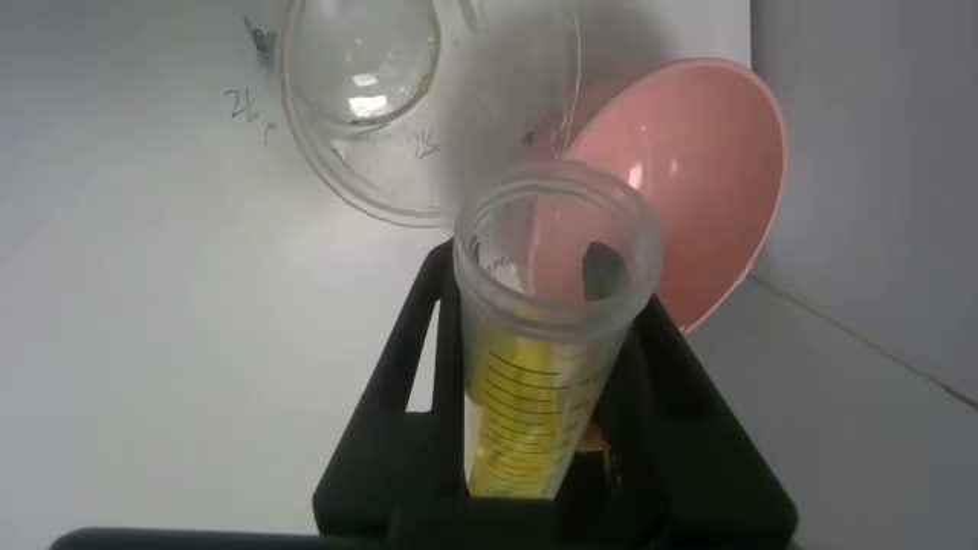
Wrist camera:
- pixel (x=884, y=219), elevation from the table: 88 millimetres
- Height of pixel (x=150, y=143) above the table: 0 millimetres
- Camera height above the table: 229 millimetres
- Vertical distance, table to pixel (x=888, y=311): 99 millimetres
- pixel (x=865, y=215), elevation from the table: 77 millimetres
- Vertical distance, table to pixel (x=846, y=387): 85 millimetres
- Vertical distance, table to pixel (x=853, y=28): 58 millimetres
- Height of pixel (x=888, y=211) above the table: 89 millimetres
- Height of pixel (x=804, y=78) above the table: 34 millimetres
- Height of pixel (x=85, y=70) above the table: 0 millimetres
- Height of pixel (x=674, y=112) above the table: 34 millimetres
